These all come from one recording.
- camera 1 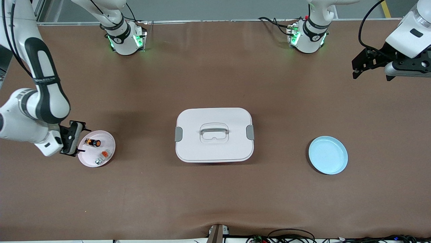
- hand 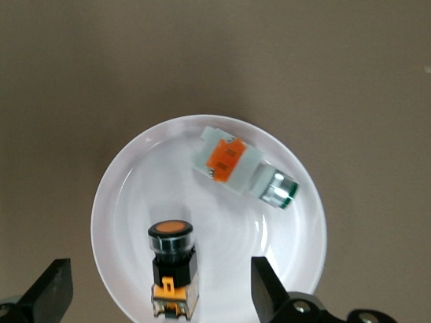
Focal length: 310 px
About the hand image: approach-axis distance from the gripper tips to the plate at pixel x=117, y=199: 0.10 m
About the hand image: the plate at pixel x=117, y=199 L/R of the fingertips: left
